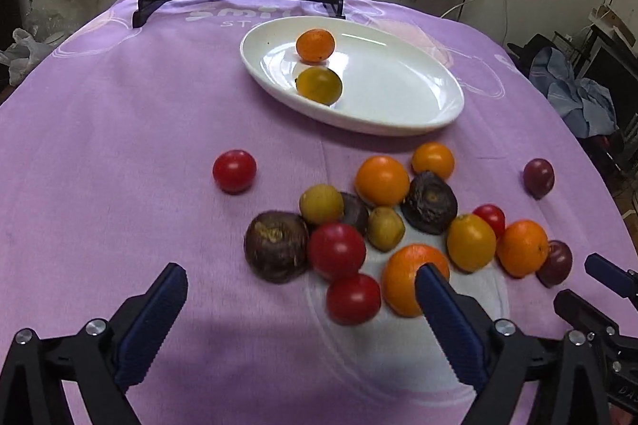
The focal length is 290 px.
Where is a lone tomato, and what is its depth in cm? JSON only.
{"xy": [234, 171], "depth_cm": 19.2}
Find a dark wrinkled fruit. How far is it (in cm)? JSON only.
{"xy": [276, 252], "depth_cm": 15.7}
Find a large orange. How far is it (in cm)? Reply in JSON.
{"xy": [405, 278], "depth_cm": 14.9}
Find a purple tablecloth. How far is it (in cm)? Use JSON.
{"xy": [81, 169], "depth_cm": 19.3}
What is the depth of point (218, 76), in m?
0.290
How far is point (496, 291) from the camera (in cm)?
17.7
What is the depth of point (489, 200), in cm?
23.5
